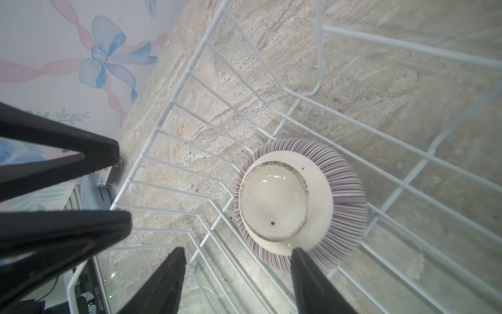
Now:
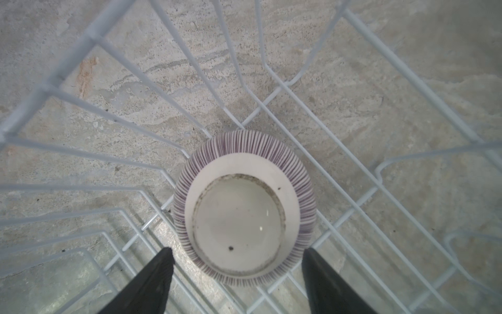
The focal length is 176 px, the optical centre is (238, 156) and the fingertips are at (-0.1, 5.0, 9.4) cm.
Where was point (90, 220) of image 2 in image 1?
[183, 230]
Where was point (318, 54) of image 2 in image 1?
[333, 62]
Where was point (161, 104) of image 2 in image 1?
[220, 140]
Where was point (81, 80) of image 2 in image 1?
[177, 139]
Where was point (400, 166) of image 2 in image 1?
[473, 133]
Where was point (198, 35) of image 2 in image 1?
[239, 87]
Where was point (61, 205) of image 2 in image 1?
[168, 221]
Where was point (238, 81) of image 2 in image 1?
[268, 107]
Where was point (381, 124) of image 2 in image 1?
[425, 97]
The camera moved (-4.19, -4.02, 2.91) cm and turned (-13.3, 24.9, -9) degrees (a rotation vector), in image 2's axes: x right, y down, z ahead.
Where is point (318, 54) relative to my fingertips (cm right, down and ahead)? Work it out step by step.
Match in image 1: (333, 62)
Lens distortion: small
Without the rotation = (333, 62) rotated by (13.3, -24.9, 9) degrees = (271, 32)
Disparity in x = 271 - 318 = -47 px
Pixels from centre = 271 - 238 = 33 px
Depth = (focal length * move right - pixels from centre * move ahead) / disparity = (176 * (-4.19) - 33 * 2.91) / (-47) = (-737.44 - 96.03) / (-47) = -833.47 / (-47) = 17.7 cm
Right of the camera ~ 8.2 cm
Down from the camera ~ -9.7 cm
Offset = (right, down, depth) - fingertips = (8.2, -9.7, 17.7) - (-0.1, 5.0, 9.4) = (8.3, -14.7, 8.3) cm
If I closed now, would that point be between the fingertips? no
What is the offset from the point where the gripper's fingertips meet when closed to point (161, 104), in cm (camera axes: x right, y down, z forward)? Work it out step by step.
Match in image 1: (220, 140)
Lens distortion: small
Without the rotation = (220, 140) rotated by (13.3, -24.9, 9) degrees = (137, 80)
Disparity in x = 137 - 161 = -24 px
Pixels from centre = 137 - 238 = -101 px
Depth = (focal length * move right - pixels from centre * move ahead) / disparity = (176 * (-4.19) - (-101) * 2.91) / (-24) = (-737.44 - (-293.91)) / (-24) = -443.53 / (-24) = 18.5 cm
Right of the camera ~ -8.0 cm
Down from the camera ~ -5.1 cm
Offset = (right, down, depth) - fingertips = (-8.0, -5.1, 18.5) - (-0.1, 5.0, 9.4) = (-7.9, -10.1, 9.1) cm
If I closed now, would that point be between the fingertips? no
